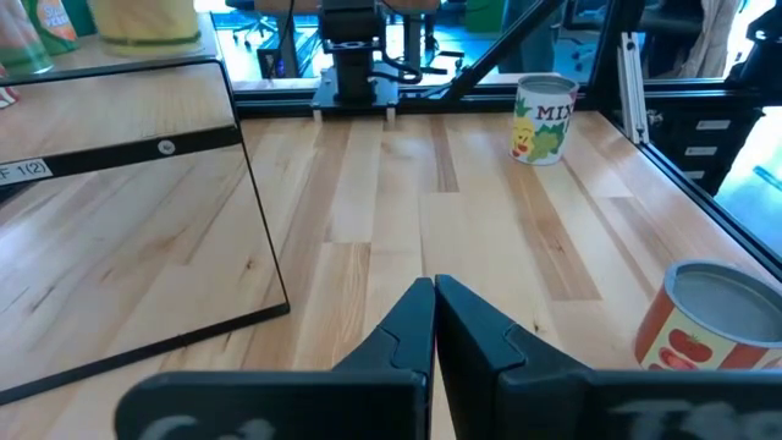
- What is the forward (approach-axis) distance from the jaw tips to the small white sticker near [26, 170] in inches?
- 3.1 inches.
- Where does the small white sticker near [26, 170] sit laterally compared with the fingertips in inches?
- 7.0 inches to the left.
